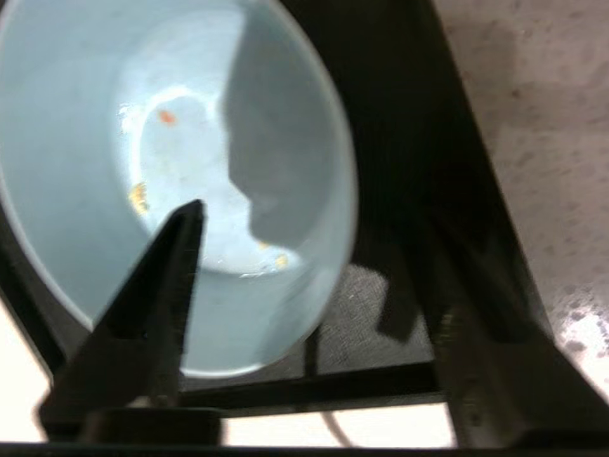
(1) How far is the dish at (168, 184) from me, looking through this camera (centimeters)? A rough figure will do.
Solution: Maybe 16 cm.
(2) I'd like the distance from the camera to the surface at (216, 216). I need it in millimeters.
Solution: That's 158 mm.
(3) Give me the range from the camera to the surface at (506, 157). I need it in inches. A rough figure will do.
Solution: Maybe 5 in.
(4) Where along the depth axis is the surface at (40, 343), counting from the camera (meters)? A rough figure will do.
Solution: 0.22 m or so.
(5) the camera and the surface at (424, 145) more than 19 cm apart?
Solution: Nope.
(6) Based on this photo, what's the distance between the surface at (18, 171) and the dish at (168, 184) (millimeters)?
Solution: It's about 51 mm.
